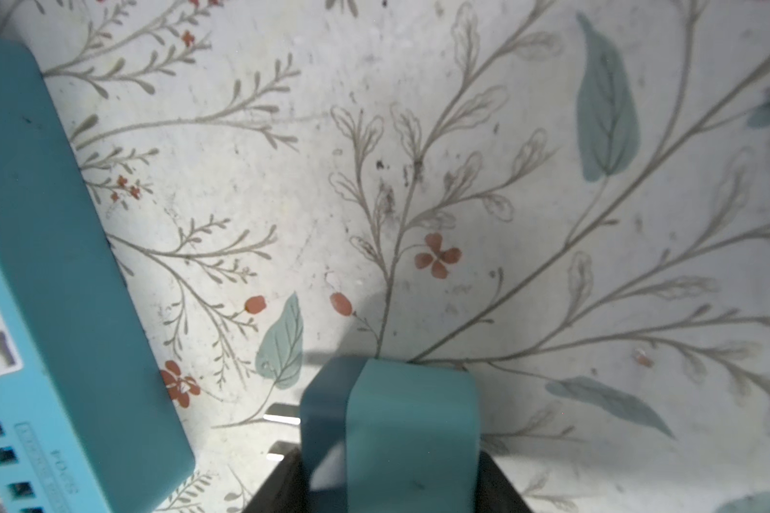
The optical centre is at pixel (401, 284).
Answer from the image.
<question>Locate the teal usb charger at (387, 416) relative to the gripper fingertips. Express the answer as x, y, z in millimeters on the camera axes x right, y down, z forward.</question>
<answer>(1, -20, -15)</answer>
<question>Give the coordinates of the teal power strip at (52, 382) relative to where the fingertips meet when the gripper is closed, in millimeters, camera axes x right, y down, z forward.</question>
<answer>(-97, -23, 1)</answer>
